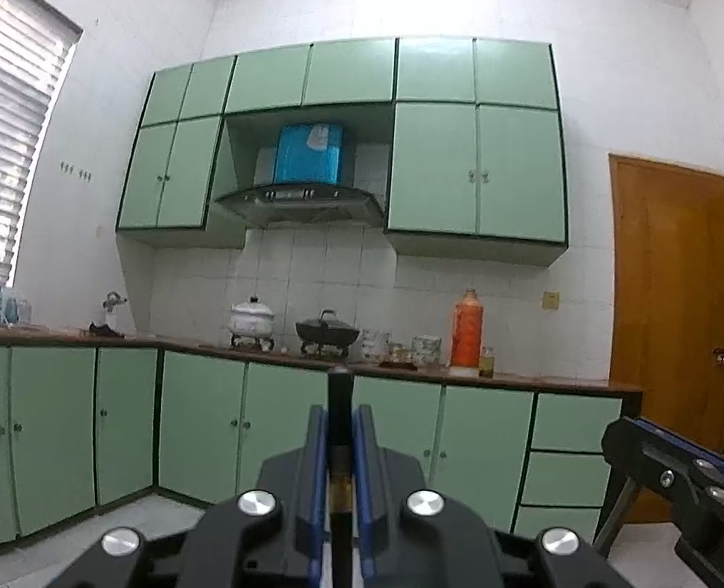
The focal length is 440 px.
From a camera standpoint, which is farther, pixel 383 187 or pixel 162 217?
pixel 383 187

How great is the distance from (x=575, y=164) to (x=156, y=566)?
255.9 cm

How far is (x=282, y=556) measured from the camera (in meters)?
0.070

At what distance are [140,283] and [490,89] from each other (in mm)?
2261

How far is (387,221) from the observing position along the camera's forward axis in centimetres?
188.7

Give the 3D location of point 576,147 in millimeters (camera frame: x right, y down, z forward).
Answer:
(1215, -835, 2176)

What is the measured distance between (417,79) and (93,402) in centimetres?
203.6

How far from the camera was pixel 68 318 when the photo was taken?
1.895 metres

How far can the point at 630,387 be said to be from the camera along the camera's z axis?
60.90 inches

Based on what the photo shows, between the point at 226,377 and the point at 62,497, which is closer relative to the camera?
the point at 62,497

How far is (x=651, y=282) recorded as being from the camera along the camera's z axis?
200.3 centimetres

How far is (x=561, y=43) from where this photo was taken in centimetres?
225.8

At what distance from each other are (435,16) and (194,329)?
2.545 metres

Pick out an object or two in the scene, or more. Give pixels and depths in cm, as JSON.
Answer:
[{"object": "orange flask", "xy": [467, 329], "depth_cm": 171.3}, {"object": "white pot", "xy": [253, 316], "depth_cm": 207.4}]

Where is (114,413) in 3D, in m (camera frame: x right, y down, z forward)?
(-1.055, 0.506, 1.610)

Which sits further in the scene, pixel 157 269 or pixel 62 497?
pixel 157 269

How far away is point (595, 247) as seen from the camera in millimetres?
2092

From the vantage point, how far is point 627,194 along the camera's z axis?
208.1cm
